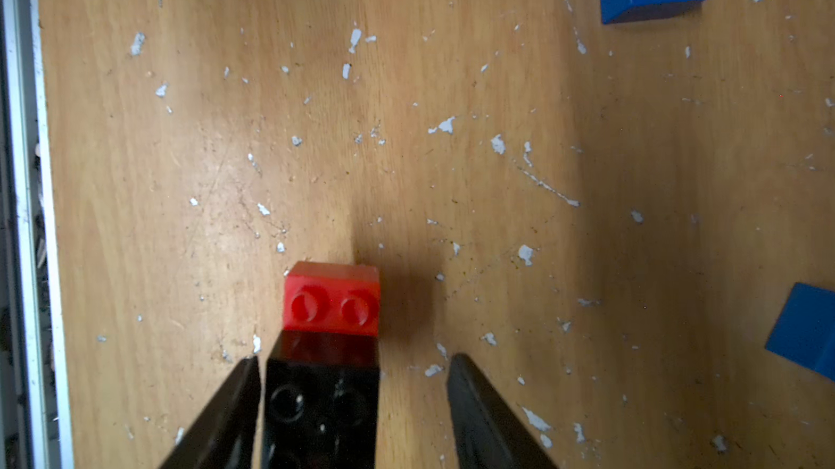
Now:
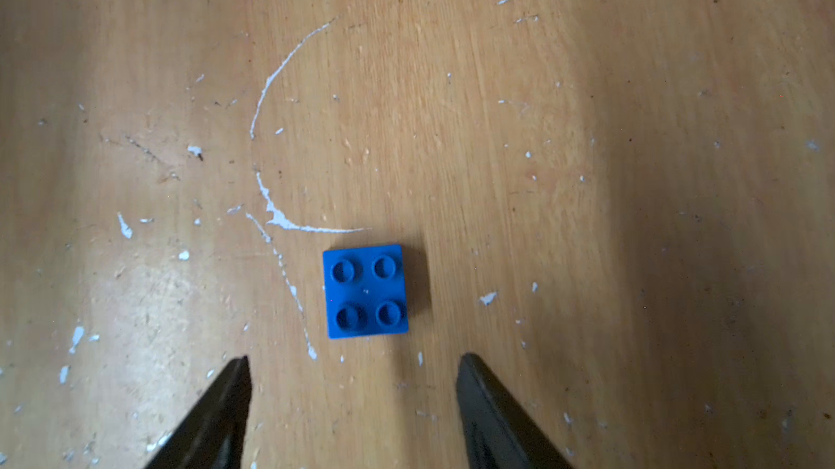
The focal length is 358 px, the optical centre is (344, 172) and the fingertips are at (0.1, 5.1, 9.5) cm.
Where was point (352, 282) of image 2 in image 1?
out of view
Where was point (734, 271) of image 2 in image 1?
out of view
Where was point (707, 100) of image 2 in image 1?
out of view
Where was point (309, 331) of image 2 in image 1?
[579, 29]
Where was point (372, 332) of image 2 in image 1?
out of view
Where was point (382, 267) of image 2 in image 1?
out of view
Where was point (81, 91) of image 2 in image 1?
out of view
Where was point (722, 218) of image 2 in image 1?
out of view
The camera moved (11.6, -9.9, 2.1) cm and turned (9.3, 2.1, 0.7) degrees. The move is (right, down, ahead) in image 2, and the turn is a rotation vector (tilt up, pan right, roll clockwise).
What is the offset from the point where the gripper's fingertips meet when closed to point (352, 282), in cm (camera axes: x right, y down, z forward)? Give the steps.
Match in image 1: out of view, so can't triangulate
Depth ≈ 13.8 cm
Right of the camera ≈ 0.3 cm
Down from the camera ≈ 4.0 cm
Offset = (right, down, depth) - fingertips = (0.3, 4.0, 13.8) - (0.1, 5.1, 9.5) = (0.2, -1.1, 4.3) cm
Between the fingers? no
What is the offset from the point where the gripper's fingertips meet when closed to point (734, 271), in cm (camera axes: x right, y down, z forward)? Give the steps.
Match in image 1: out of view, so can't triangulate
Depth ≈ 15.4 cm
Right of the camera ≈ 16.8 cm
Down from the camera ≈ 4.0 cm
Offset = (right, down, depth) - fingertips = (16.8, 4.0, 15.4) - (0.1, 5.1, 9.5) = (16.7, -1.1, 5.9) cm
Between the fingers? no
